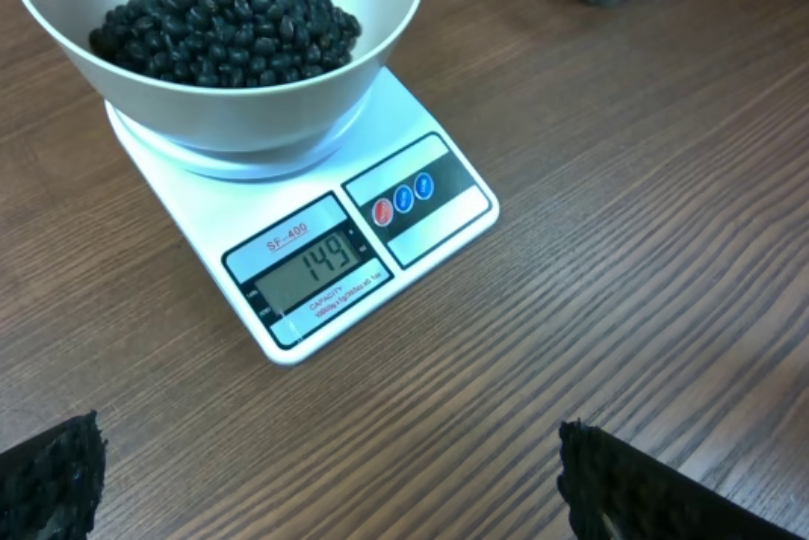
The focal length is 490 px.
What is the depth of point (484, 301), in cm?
26.8
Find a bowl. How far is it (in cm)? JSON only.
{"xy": [215, 120], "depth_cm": 18.6}
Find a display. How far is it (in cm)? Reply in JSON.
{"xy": [303, 274], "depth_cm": 23.9}
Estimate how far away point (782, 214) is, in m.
0.317
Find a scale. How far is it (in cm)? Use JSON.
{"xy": [319, 221], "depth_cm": 24.8}
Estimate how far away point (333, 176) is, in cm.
25.7
